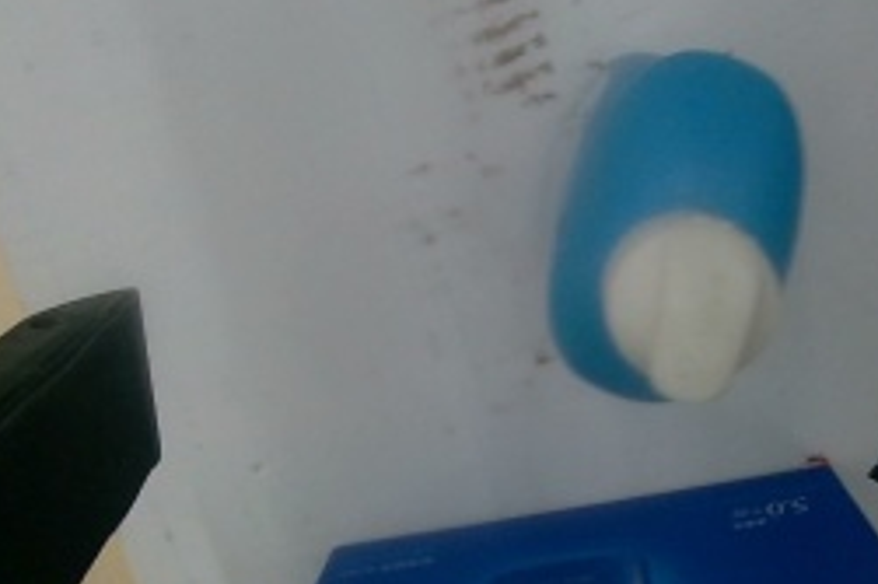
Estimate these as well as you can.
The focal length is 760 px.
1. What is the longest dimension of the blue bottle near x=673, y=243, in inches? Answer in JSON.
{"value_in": 3.1}
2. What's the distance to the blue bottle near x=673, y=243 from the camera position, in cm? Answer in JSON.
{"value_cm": 14.6}
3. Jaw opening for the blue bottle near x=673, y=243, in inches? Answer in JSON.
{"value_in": 1.9}
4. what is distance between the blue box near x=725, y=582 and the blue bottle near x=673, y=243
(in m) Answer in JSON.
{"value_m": 0.208}
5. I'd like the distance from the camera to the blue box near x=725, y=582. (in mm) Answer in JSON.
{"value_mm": 295}
